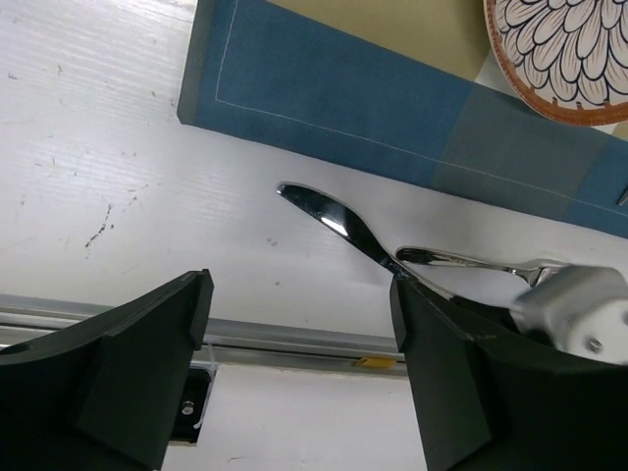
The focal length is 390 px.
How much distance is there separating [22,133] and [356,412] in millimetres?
390

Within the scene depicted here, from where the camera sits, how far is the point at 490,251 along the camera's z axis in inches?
13.75

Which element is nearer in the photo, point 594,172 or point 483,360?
point 483,360

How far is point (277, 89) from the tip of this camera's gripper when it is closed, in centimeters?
14.9

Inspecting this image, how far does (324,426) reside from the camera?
0.43 m

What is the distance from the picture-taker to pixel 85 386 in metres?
0.07

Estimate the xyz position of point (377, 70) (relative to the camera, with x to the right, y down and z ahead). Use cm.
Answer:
(4.1, -11.1, 25.2)

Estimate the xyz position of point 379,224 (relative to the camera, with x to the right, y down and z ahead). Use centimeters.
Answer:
(5.3, -1.2, 31.3)

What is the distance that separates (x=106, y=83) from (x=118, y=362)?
20.3 cm

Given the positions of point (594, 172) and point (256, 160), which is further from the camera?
point (594, 172)

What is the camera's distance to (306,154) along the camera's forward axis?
271 mm

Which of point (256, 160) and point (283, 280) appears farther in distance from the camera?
point (283, 280)

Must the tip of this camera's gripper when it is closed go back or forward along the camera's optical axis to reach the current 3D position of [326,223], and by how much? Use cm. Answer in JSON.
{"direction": "forward", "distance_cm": 15.3}

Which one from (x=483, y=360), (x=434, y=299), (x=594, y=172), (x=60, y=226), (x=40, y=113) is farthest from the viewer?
(x=594, y=172)

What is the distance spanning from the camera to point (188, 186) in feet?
0.88

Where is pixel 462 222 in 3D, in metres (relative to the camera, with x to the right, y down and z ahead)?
(0.126, -0.014, 0.327)

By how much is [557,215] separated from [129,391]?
14.32 inches

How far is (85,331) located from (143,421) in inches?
1.21

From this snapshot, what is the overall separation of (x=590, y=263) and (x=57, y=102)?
1.533 feet

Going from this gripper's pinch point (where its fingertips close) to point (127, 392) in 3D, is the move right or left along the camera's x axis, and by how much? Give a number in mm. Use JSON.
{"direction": "left", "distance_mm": 39}

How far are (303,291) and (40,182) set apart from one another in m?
0.21

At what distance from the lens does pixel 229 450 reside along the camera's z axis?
419 mm

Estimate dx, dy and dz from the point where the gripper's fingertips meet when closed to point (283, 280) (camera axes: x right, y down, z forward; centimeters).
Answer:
(-2.0, 1.8, 17.5)

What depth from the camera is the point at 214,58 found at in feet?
0.75

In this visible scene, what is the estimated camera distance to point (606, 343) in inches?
6.00

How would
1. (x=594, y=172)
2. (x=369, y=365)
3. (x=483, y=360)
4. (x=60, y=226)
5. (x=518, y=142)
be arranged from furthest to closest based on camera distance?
(x=369, y=365)
(x=594, y=172)
(x=518, y=142)
(x=60, y=226)
(x=483, y=360)

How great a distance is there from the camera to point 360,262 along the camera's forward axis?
1.078ft
